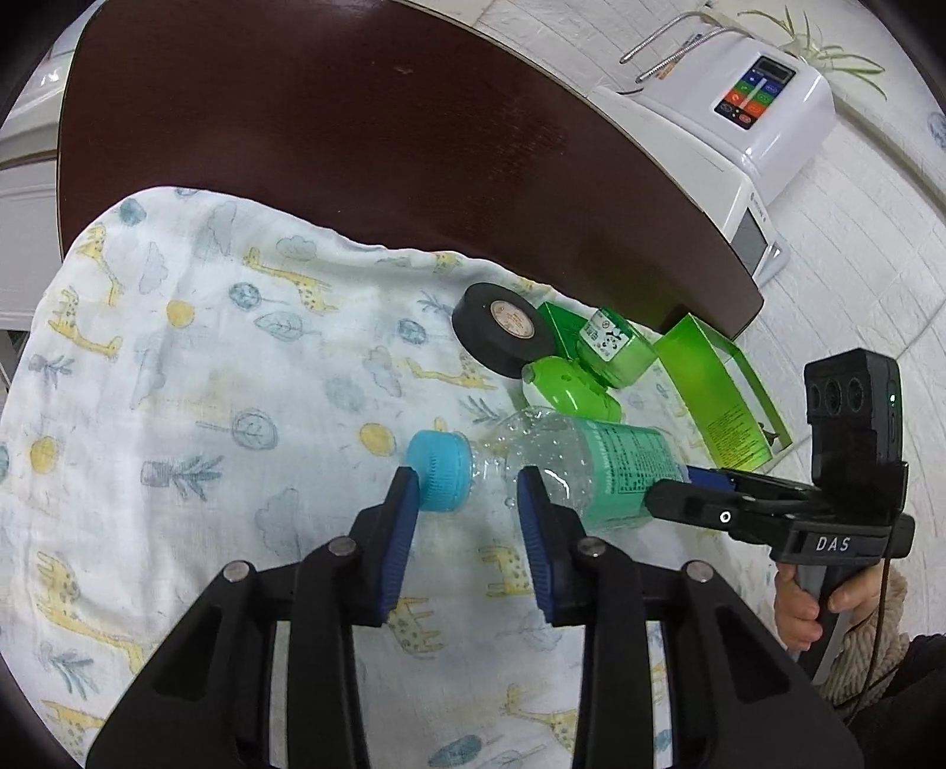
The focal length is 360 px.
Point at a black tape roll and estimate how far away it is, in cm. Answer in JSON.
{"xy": [501, 329], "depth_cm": 23.1}
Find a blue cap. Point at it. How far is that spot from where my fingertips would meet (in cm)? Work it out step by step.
Where the fingertips would meet: at (473, 481), depth ≈ 13.1 cm
Blue cap: at (441, 460), depth ≈ 12.2 cm
Ahead = object depth − fingertip depth = 12.2 − 13.1 = -0.9 cm
Right of the fingertips ≈ -1.1 cm
Down from the fingertips ≈ -1.0 cm
Distance = √(ahead² + right² + down²) = √((-0.9)² + (-1.1)² + (-1.0)²) = 1.7 cm
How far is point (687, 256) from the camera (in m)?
0.313
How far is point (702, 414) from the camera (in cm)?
36.5
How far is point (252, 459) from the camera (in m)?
0.121
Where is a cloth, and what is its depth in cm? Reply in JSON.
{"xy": [231, 372], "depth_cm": 13.6}
